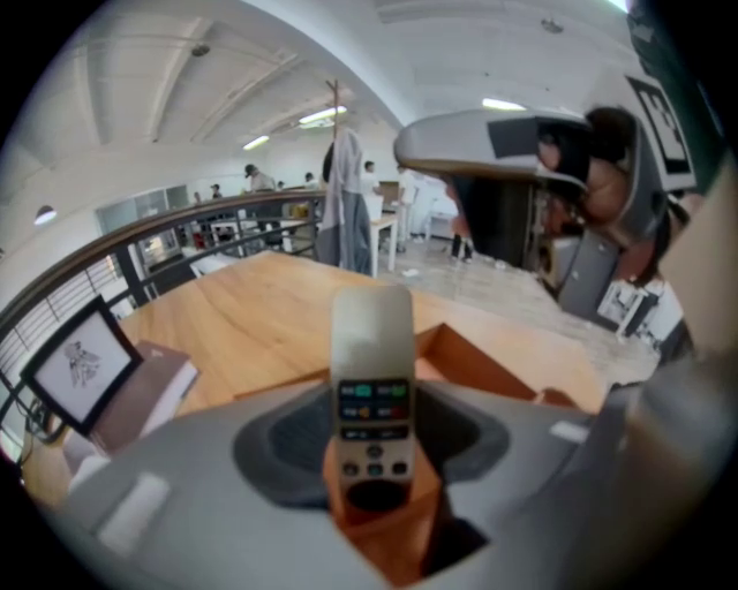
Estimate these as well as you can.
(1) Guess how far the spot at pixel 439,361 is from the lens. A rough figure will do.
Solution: Looks like 21 cm.
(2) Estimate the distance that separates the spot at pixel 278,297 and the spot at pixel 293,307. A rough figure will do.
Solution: Roughly 5 cm in a straight line.
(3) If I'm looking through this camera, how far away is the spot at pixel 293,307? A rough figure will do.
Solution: Roughly 31 cm from the viewpoint.
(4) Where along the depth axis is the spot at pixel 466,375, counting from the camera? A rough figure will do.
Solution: The camera is 18 cm from the spot at pixel 466,375.
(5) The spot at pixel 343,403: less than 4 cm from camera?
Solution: No.
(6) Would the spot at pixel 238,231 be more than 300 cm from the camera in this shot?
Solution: No.
